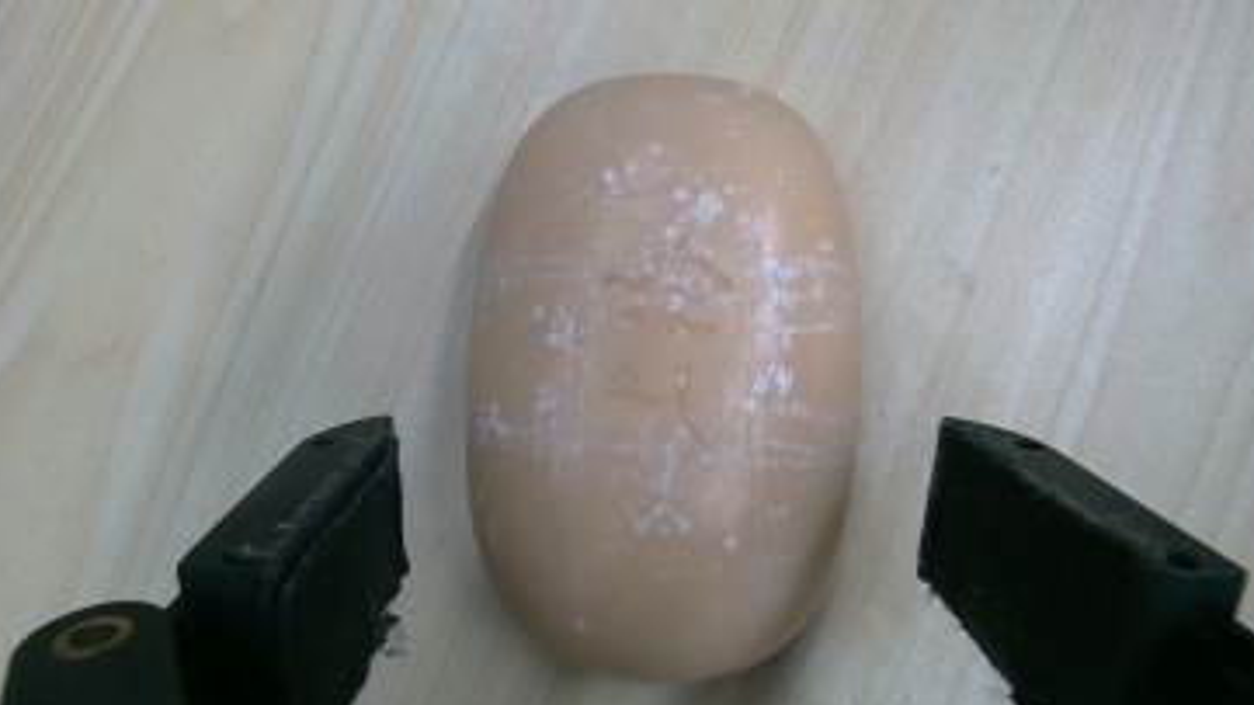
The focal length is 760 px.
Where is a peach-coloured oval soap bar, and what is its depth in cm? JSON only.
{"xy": [661, 373], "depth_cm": 10.3}
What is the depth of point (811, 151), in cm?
11.2
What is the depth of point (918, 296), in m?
0.129
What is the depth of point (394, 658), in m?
0.129
